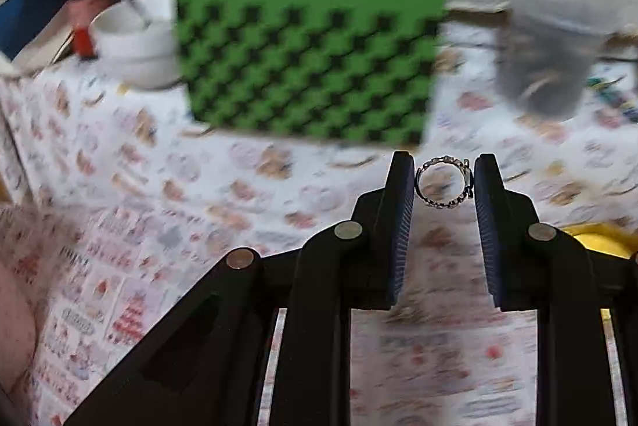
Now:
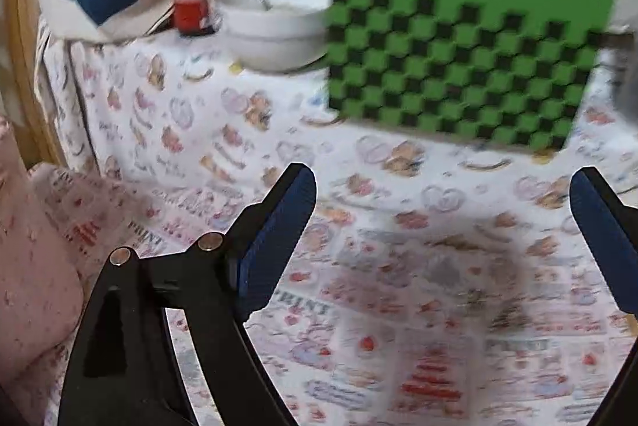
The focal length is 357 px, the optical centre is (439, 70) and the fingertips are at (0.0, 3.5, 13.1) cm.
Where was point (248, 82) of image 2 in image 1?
[133, 101]
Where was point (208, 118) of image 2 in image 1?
[108, 139]
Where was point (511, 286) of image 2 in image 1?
[405, 279]
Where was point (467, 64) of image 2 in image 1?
[300, 67]
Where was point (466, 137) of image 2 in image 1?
[321, 138]
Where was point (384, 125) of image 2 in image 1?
[245, 132]
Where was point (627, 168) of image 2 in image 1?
[509, 154]
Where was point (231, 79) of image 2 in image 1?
[120, 99]
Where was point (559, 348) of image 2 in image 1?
[460, 342]
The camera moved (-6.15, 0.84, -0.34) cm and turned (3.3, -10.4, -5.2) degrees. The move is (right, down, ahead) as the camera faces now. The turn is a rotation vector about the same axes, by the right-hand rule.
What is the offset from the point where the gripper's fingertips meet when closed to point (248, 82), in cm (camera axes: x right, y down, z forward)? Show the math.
In image 1: (133, 101)
Lens distortion: too large to triangulate
Depth ≈ 26.8 cm
Right of the camera ≈ -15.9 cm
Down from the camera ≈ 1.0 cm
Offset = (right, down, depth) − fingertips = (-15.9, 1.0, 26.8) − (0.0, 3.5, 13.1) = (-15.9, -2.5, 13.7) cm
If I closed now, would that point be between the fingertips? no
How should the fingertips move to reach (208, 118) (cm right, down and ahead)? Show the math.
In image 1: (108, 139)
Lens distortion: too large to triangulate
Depth ≈ 28.1 cm
Right of the camera ≈ -21.5 cm
Down from the camera ≈ 4.4 cm
Offset = (right, down, depth) − fingertips = (-21.5, 4.4, 28.1) − (0.0, 3.5, 13.1) = (-21.5, 0.9, 15.0) cm
If I closed now, would that point be between the fingertips? no
